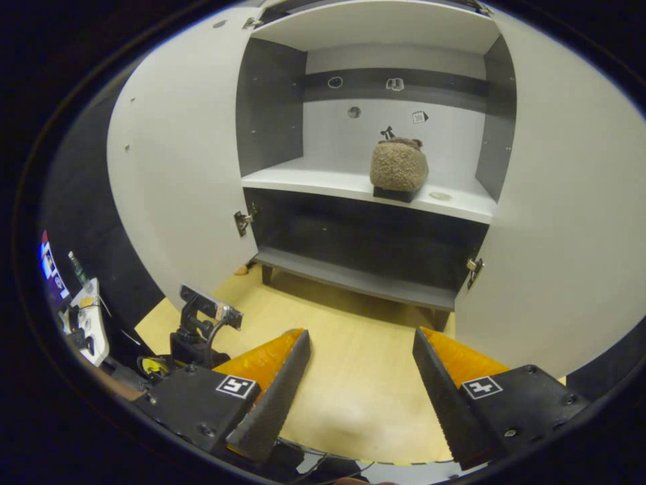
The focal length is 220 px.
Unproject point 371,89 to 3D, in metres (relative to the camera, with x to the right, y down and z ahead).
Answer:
(0.099, -0.453, 0.411)

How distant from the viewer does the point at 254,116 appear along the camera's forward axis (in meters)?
0.39

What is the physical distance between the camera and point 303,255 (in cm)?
48.7

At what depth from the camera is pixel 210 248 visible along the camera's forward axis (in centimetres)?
38.3

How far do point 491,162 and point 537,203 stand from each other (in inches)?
9.23

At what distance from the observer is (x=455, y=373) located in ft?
0.23

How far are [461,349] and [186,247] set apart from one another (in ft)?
1.34

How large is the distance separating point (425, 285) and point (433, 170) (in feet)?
1.07

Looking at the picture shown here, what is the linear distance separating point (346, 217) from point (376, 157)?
1.280 ft

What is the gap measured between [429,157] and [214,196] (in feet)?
1.62

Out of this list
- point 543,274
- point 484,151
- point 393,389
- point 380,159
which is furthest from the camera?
point 484,151

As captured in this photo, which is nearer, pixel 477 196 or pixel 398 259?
pixel 477 196

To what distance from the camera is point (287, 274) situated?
0.60 m

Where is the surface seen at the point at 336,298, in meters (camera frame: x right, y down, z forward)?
(0.029, 0.154, 0.510)

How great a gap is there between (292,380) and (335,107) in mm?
639

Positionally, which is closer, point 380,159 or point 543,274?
point 543,274

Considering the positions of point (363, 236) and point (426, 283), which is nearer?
point (426, 283)

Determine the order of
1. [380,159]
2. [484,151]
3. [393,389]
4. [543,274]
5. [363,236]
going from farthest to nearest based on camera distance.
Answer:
[363,236]
[484,151]
[393,389]
[380,159]
[543,274]

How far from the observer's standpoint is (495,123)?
0.25 metres

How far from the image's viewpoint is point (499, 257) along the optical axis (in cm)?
19.1

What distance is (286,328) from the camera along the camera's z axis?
17.27 inches

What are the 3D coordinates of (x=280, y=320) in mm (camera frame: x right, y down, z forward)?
(-103, 200, 461)

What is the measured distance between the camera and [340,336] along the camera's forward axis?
411 millimetres
